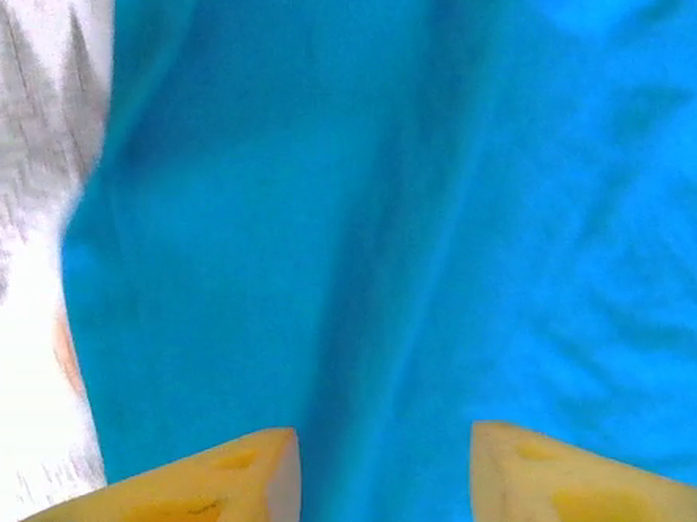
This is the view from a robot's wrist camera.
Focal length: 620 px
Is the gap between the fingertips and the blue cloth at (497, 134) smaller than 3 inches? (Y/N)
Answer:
N
